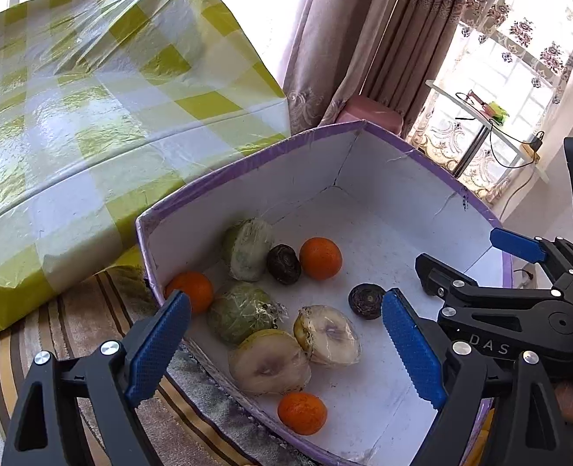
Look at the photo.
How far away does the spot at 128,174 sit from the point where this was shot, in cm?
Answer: 16.7 centimetres
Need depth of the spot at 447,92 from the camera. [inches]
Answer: 33.2 inches
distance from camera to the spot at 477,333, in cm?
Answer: 9.2 centimetres
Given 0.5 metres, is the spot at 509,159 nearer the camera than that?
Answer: No
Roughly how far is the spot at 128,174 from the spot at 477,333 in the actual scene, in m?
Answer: 0.231 metres
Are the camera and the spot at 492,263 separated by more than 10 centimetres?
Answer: Yes
